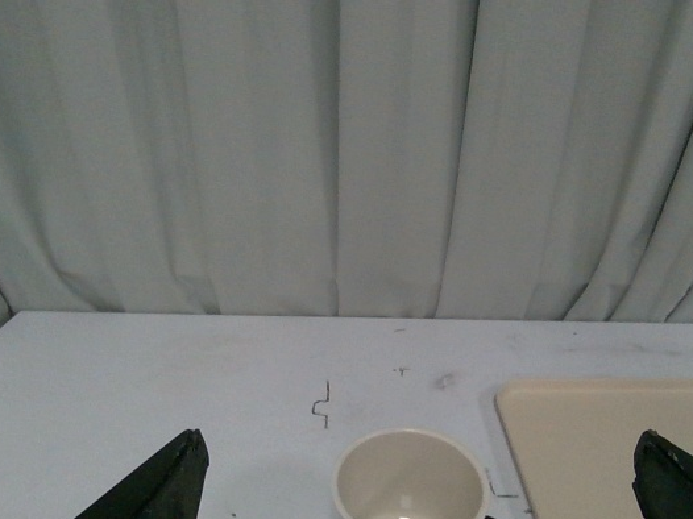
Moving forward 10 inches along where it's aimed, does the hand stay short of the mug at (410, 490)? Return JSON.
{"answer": false}
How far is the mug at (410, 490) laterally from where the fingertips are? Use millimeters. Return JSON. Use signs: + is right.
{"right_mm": 27}
